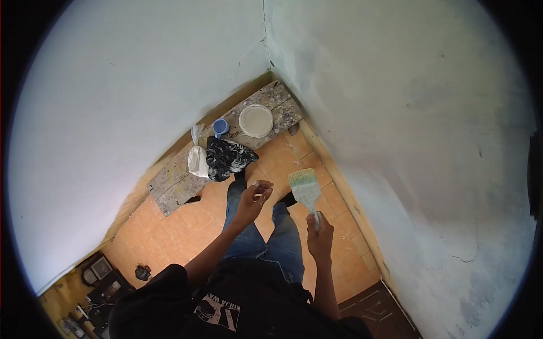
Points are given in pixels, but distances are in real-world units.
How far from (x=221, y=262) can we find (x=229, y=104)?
82.6 cm

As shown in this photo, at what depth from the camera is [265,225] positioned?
4.848ft

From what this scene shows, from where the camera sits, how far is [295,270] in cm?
57.2

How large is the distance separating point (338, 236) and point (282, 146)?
0.940 meters

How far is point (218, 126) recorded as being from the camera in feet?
2.619

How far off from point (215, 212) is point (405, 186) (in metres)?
1.399

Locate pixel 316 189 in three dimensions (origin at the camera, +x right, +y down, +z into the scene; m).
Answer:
(0.096, 0.033, 0.406)

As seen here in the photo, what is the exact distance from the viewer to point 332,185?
1369 mm

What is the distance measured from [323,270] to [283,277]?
0.556ft

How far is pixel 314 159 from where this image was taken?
1.303 m

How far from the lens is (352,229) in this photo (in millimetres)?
1404

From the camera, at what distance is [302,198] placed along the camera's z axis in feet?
1.400

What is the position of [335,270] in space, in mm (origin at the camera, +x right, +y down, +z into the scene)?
(602, 956, 1496)

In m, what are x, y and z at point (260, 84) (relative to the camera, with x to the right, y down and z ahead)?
(-0.090, -0.539, 0.922)

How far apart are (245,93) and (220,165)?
43.9 cm

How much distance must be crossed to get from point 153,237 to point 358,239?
2.121m

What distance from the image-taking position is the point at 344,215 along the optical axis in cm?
139.1

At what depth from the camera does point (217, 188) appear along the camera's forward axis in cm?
140.4
